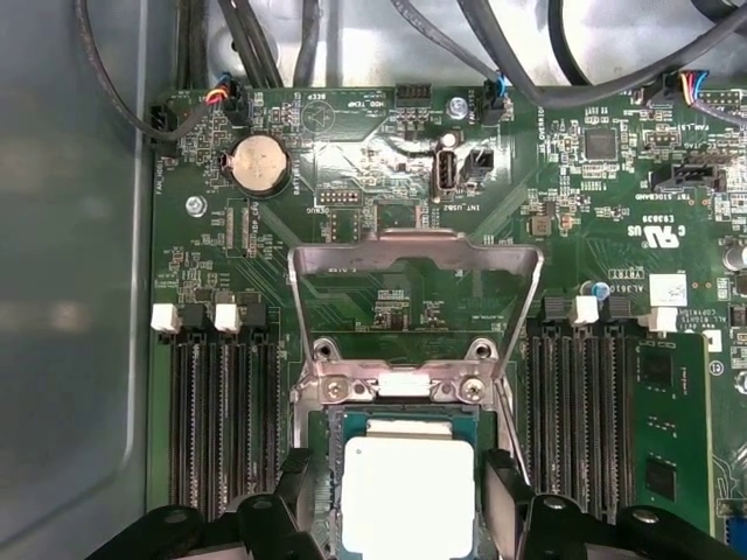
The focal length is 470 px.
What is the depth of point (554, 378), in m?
0.16
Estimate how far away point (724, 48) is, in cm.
17.8
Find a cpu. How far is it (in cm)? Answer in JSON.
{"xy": [407, 497], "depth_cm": 14.9}
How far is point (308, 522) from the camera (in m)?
0.14
